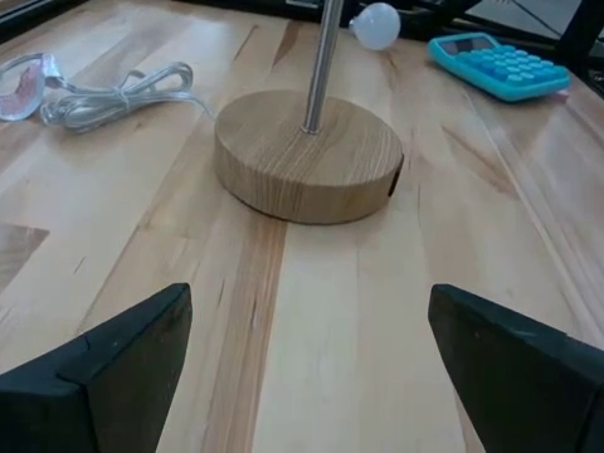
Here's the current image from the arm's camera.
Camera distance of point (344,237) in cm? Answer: 27.6 cm.
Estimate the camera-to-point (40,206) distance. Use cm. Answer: 25.0 cm.
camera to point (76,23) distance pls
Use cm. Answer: 49.3 cm.
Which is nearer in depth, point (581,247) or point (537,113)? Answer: Point (581,247).
